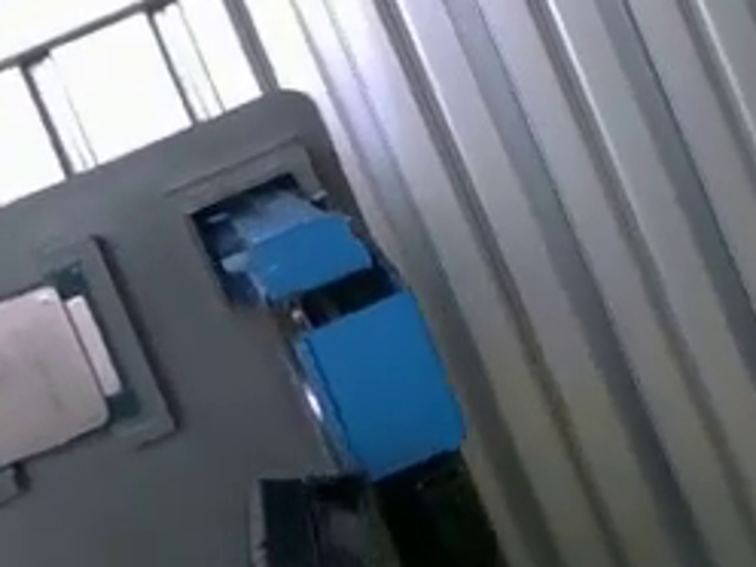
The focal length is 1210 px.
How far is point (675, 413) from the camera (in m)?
0.347
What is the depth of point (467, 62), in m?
0.347
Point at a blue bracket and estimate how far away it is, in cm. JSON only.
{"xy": [297, 260], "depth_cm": 21.4}
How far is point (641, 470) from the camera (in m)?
0.347
